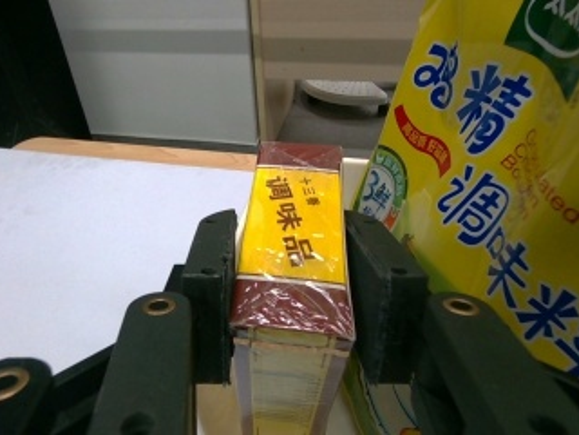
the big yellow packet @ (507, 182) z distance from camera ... 3.9 inches
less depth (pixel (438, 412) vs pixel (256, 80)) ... pixel (438, 412)
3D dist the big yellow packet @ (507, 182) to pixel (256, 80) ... 51.8 inches
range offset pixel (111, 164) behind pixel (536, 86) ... 11.0 inches
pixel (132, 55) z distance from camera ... 51.5 inches
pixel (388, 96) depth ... 68.3 inches
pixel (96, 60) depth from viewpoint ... 52.6 inches
